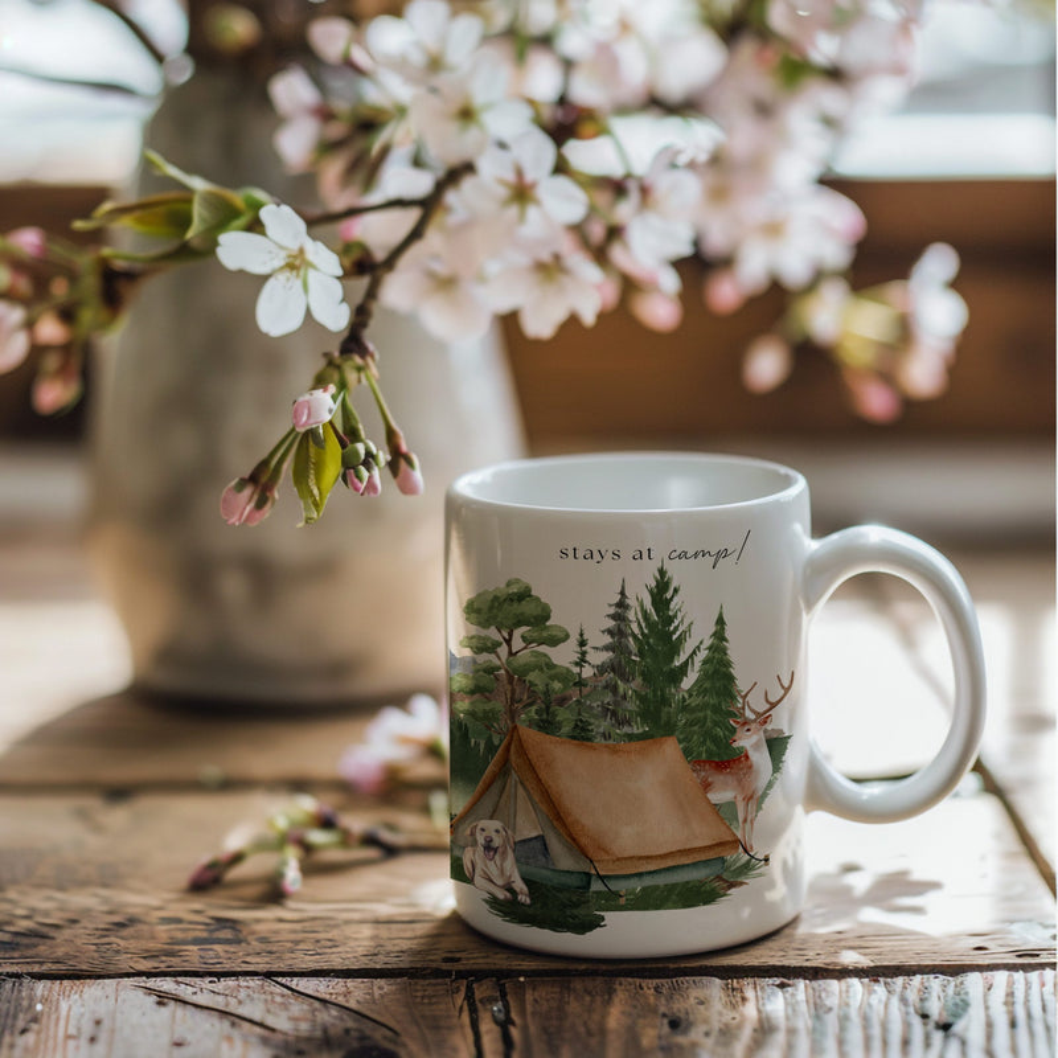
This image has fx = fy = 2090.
Prompt: What is the depth value of the mug rim at x=609, y=458 in centimetres? Return JSON.
Response: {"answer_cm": 52.3}

Prompt: Give the depth of the mug handle at x=963, y=660 relative to the camera. Use centimetres. Return JSON.
Response: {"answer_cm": 46.0}

Prompt: Work out how far the mug rim at x=609, y=458 is from the mug handle at x=963, y=660. Use centimetres. Return JSON.
Response: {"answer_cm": 10.9}

Prompt: Distance of point x=462, y=766 from the lens in centimetres? Return JSON.
Response: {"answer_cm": 46.5}

Prompt: As seen in the photo, which lies farther from the camera: point x=717, y=783 or point x=310, y=553? Return JSON.
Response: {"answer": "point x=310, y=553"}

Prompt: Find the depth of the white ceramic mug at x=657, y=696. Use centimetres. Return JSON.
Response: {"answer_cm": 44.3}

Prompt: What's the camera depth reading for point x=618, y=702 in centimetres? Return JSON.
Response: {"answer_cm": 44.4}

